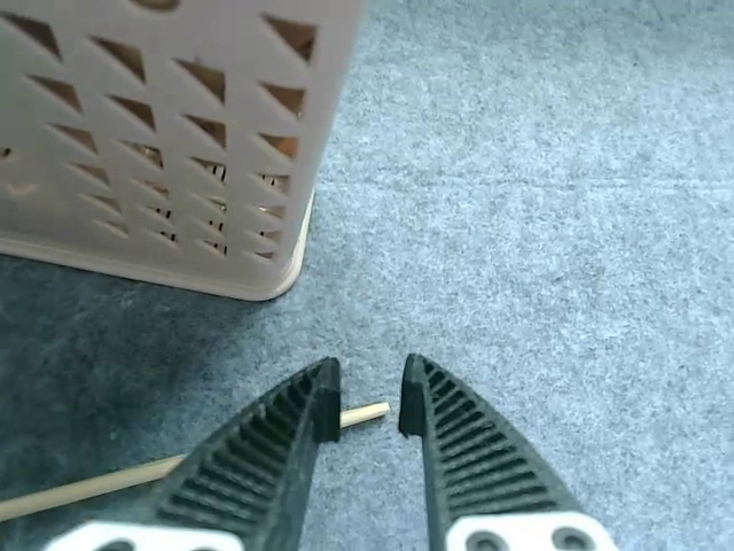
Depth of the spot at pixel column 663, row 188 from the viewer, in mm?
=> 290 mm
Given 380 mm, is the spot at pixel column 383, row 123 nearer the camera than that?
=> yes
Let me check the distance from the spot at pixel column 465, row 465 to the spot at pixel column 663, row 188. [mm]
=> 258 mm
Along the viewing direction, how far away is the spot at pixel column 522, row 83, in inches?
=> 11.7 in
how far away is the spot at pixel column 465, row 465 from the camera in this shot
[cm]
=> 9.2 cm
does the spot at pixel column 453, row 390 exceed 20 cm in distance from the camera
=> no
